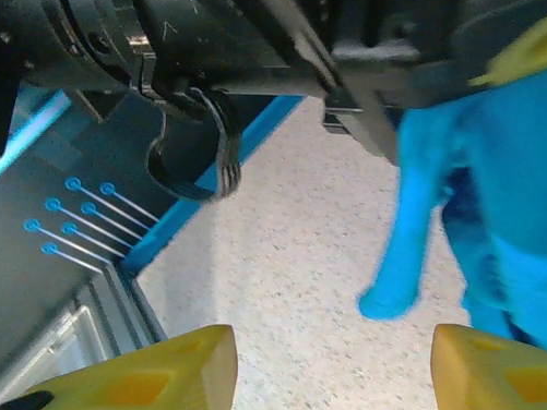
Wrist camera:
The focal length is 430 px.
end effector tip to the cloth located at 407,239 distance:
3.3 centimeters
